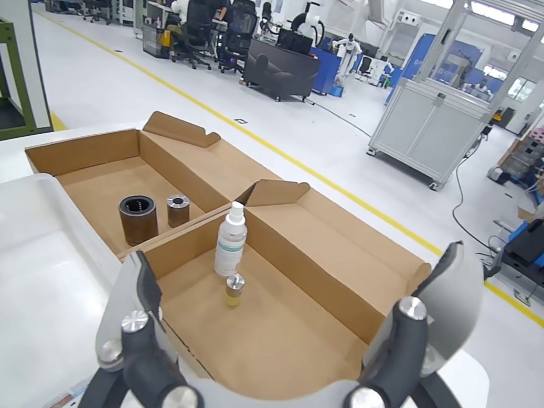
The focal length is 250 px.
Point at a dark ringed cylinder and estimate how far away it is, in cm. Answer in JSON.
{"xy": [138, 218], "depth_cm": 36.8}
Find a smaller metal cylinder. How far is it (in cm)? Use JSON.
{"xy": [177, 210], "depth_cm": 43.6}
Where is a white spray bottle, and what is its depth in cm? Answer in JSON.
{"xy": [231, 246], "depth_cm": 36.9}
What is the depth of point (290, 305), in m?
0.414
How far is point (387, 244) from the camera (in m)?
0.567
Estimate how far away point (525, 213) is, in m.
2.944
